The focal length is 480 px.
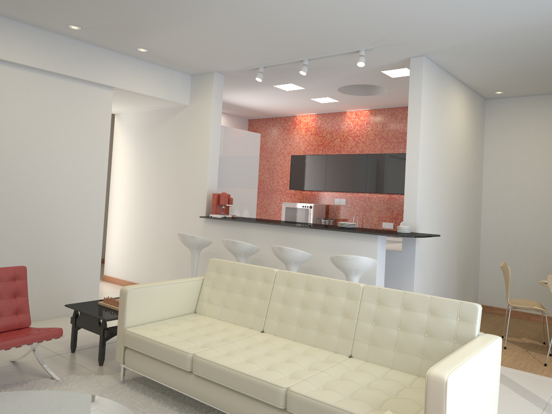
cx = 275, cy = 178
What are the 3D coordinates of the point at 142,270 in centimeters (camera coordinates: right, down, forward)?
(-203, 139, 723)

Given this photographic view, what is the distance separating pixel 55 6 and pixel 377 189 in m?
5.38

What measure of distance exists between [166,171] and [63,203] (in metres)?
1.80

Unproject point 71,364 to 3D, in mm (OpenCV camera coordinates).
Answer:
(-1732, 1573, 4039)

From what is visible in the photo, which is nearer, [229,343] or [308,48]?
[229,343]

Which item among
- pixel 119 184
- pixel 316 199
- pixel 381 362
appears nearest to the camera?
pixel 381 362

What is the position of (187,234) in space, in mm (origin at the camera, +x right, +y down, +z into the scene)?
(-1079, 681, 5807)

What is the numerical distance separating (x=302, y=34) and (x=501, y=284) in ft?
15.6

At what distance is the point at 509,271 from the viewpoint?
5253mm

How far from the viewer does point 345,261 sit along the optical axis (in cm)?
443

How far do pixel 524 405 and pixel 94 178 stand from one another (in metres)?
4.94

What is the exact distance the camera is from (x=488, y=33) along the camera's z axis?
4.59 m

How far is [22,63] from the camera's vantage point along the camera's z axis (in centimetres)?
502

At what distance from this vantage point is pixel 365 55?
17.9ft

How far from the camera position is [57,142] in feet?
17.7

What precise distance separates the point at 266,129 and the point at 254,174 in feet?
8.76

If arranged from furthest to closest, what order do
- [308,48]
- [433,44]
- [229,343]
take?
[308,48] > [433,44] > [229,343]

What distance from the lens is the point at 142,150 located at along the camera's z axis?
293 inches

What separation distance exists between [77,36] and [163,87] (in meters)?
1.34

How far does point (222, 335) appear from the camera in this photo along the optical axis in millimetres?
3605

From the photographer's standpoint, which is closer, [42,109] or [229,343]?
[229,343]

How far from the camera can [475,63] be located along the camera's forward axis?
5.54 meters

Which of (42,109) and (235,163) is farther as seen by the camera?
(235,163)
